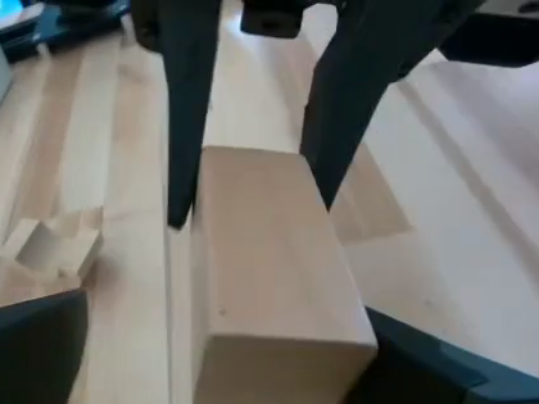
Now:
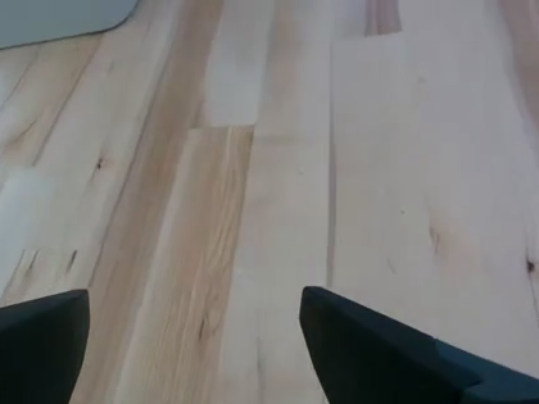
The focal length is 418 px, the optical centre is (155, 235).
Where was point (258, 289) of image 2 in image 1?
[111, 356]
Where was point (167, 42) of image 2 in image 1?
[28, 140]
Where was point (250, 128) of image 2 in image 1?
[100, 208]
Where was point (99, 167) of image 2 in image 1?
out of view
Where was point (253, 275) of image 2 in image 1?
[107, 343]
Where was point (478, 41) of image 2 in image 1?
[266, 112]
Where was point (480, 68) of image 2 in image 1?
[269, 134]
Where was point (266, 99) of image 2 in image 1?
[111, 181]
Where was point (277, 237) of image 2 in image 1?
[125, 305]
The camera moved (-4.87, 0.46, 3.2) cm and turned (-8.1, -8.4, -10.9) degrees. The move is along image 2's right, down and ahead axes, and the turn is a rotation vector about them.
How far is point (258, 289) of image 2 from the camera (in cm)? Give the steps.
In image 1: (111, 356)
Lens distortion: small
Corrected for the turn = (111, 356) rotated by (8.1, 8.4, 10.9) degrees = (157, 289)
Shift in x = 157 − 258 = -101 px
Pixels from centre = 157 − 155 = 2 px
Depth = (focal length × move right − pixels from centre × move ahead) / shift = (418 × (-4.87) − 2 × 3.2) / (-101) = (-2035.66 − 6.4) / (-101) = -2042.06 / (-101) = 20.2 cm
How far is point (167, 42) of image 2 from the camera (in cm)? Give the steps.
In image 1: (28, 140)
Lens distortion: small
Corrected for the turn = (28, 140) rotated by (8.1, 8.4, 10.9) degrees = (114, 62)
Shift in x = 114 − 167 = -53 px
Pixels from centre = 114 − 155 = -41 px
Depth = (focal length × move right − pixels from centre × move ahead) / shift = (418 × (-4.87) − (-41) × 3.2) / (-53) = (-2035.66 − (-131.2)) / (-53) = -1904.46 / (-53) = 35.9 cm
